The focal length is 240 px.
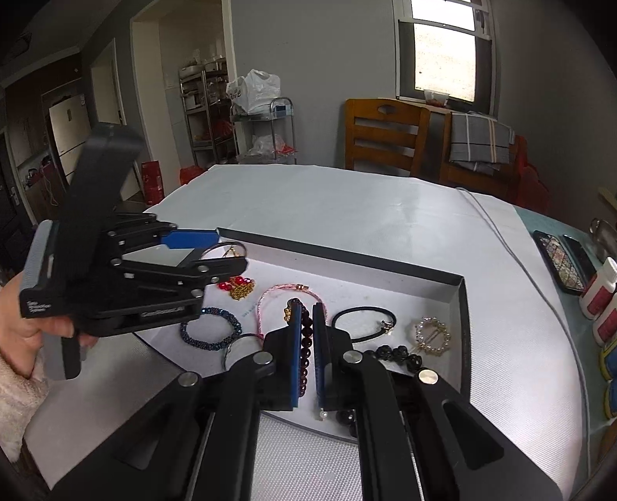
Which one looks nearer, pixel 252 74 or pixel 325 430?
pixel 325 430

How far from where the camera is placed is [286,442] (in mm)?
136

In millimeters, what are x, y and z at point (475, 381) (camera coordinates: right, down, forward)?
(152, 118, 154)

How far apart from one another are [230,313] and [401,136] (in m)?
1.068

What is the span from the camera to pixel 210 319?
22.5 centimetres

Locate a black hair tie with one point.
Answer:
[362, 312]

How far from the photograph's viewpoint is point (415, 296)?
235mm

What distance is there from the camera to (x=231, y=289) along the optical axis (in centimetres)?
25.3

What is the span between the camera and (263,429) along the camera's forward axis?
0.144 m

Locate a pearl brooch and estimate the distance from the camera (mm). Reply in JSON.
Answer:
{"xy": [432, 335], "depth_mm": 191}

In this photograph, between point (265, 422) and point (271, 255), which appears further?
point (271, 255)

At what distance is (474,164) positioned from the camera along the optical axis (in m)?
0.815

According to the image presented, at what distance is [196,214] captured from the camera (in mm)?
408

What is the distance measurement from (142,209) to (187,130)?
0.987 meters

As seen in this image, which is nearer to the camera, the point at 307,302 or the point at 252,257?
the point at 307,302

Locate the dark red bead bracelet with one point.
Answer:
(304, 351)

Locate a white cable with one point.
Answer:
(514, 255)

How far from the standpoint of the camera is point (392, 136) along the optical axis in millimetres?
983

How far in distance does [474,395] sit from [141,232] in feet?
1.029

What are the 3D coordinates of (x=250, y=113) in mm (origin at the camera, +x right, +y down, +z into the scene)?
(-270, -648, 979)

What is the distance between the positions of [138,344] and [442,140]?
1207mm
